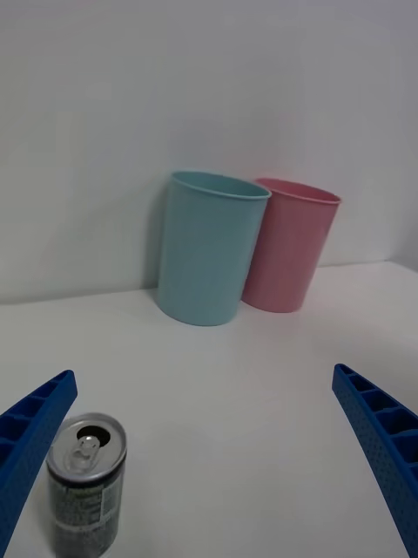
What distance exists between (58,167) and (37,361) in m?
0.269

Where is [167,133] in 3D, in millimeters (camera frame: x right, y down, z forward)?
(-63, -233, 540)

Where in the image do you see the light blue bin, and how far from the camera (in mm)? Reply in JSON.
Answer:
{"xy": [210, 248], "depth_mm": 514}

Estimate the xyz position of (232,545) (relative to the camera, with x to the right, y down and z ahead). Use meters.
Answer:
(0.019, 0.211, 0.270)

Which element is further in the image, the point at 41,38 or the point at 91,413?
the point at 41,38

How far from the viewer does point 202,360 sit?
0.488 m

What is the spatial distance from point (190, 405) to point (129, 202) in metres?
0.334

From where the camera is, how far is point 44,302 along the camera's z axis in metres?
0.552

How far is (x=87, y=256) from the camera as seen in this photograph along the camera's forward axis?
1.861 feet

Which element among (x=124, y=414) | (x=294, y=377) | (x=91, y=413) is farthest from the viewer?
(x=294, y=377)

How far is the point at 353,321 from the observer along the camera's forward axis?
67.2 cm

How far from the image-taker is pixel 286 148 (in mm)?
660

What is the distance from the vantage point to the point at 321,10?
57.3 centimetres

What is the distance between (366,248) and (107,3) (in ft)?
2.611

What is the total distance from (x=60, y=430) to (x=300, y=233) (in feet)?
1.558

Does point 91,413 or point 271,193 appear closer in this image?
point 91,413

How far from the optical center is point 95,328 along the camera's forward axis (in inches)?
20.35

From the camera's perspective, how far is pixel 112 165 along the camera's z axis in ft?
1.710
